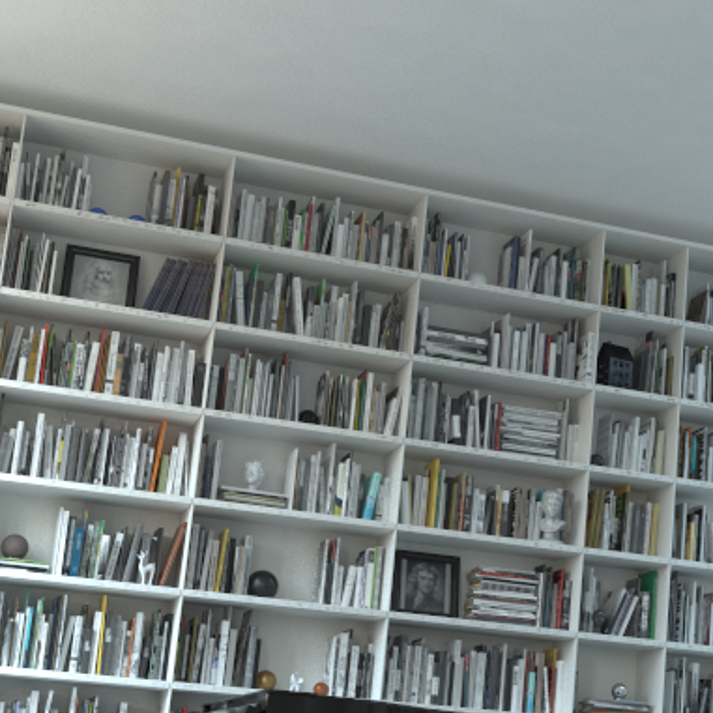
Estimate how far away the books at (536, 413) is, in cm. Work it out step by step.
Edge pixels: (501, 412), (562, 415)
Actual span ~ 27.2 cm
Span in the image = sqrt((562 - 501)**2 + (415 - 412)**2) = 61 px
Focal length ~ 1660 px
Distance = focal length * actual span / span in the image = 1660 * 27.2 / 61 = 740.2 cm
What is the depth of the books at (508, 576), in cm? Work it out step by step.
Edge pixels: (468, 576), (538, 576)
Actual span ~ 30.9 cm
Span in the image = 538 - 468 = 70 px
Distance = focal length * actual span / span in the image = 1660 * 30.9 / 70 = 732.8 cm
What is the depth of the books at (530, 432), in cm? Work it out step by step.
Edge pixels: (501, 432), (559, 432)
Actual span ~ 26.0 cm
Span in the image = 559 - 501 = 58 px
Distance = focal length * actual span / span in the image = 1660 * 26.0 / 58 = 744.1 cm
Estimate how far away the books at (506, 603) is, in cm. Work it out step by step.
Edge pixels: (466, 603), (537, 605)
Actual span ~ 31.1 cm
Span in the image = sqrt((537 - 466)**2 + (605 - 603)**2) = 71 px
Distance = focal length * actual span / span in the image = 1660 * 31.1 / 71 = 727.1 cm
